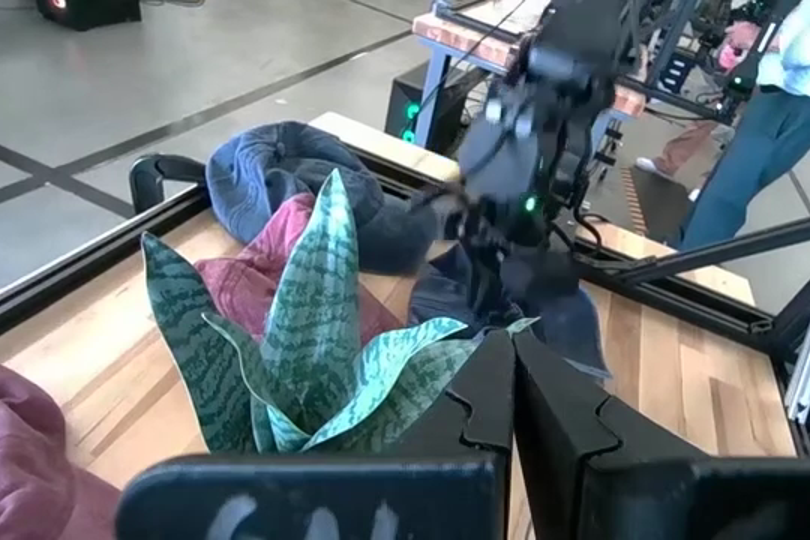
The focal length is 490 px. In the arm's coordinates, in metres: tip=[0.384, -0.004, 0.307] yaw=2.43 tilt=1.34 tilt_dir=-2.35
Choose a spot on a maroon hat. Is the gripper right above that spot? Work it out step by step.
Maroon hat: at (53, 501)
Going straight down, the gripper lands: below the picture
Offset right in the picture ≈ -0.190 m
Offset up in the picture ≈ 0.078 m
Picture right, in the arm's axes = (cos(yaw), sin(yaw)) = (cos(2.43), sin(2.43)) = (-0.757, 0.653)
Picture up, in the arm's axes = (-sin(yaw), cos(yaw)) = (-0.653, -0.757)
Move = offset right * picture right + offset up * picture up = -0.190 * (-0.757, 0.653) + 0.078 * (-0.653, -0.757) = (0.093, -0.183) m
New position = tip + move = (0.384, -0.004) + (0.093, -0.183) = (0.477, -0.187) m
Length of the move = sqrt(0.093^2 + (-0.183)^2) = 0.205 m
Lined up (within 0.02 m)? 0.205 >= 0.02, so no
